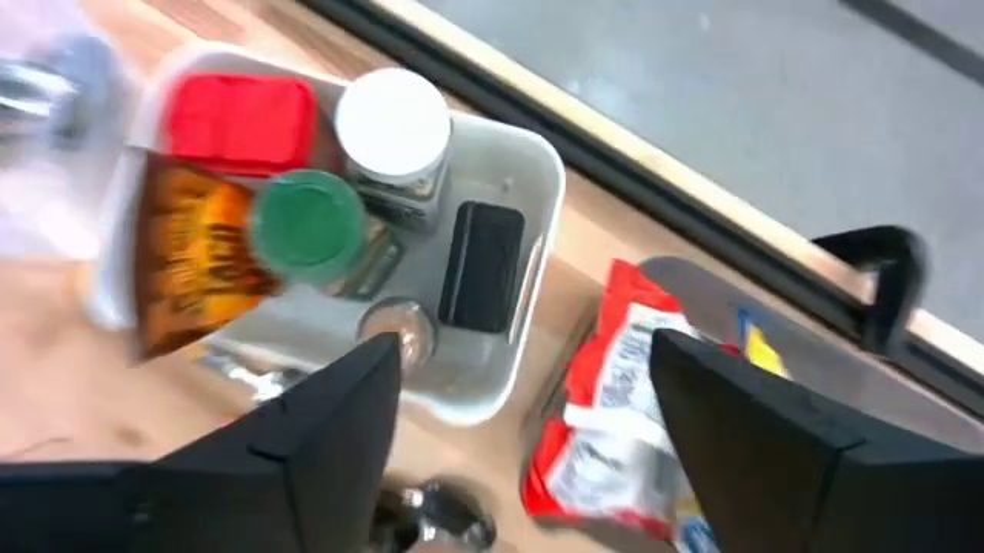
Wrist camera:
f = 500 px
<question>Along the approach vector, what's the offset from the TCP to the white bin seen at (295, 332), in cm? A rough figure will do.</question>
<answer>Roughly 17 cm ahead of the tips.</answer>
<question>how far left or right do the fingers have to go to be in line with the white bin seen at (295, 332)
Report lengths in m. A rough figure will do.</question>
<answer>That's 0.13 m to the left.</answer>
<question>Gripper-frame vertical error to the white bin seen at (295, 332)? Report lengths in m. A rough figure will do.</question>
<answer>The gripper should go 0.08 m down.</answer>
